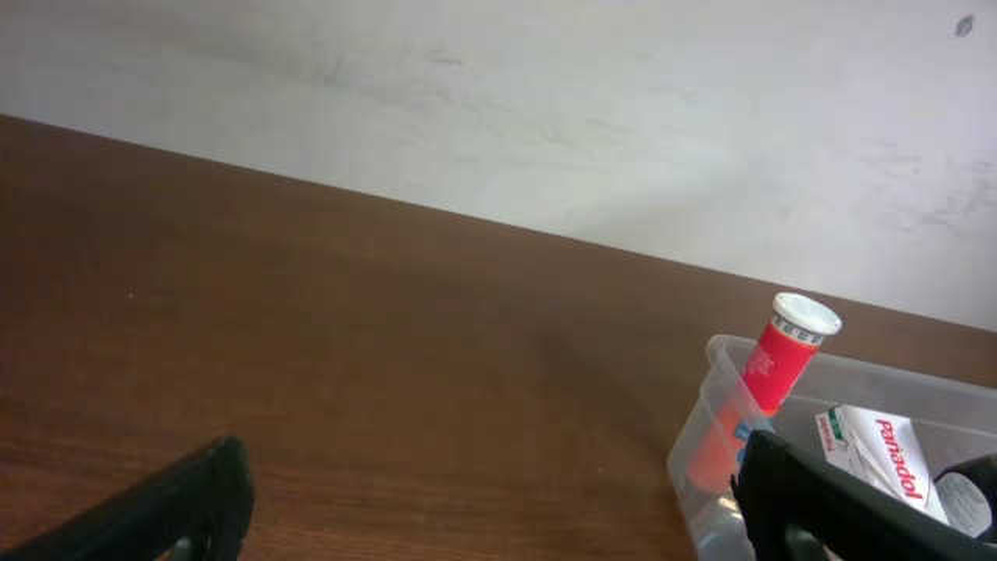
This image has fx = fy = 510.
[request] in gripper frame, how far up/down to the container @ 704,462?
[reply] down: 14.9 cm
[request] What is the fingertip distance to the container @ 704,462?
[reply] 23.9 cm
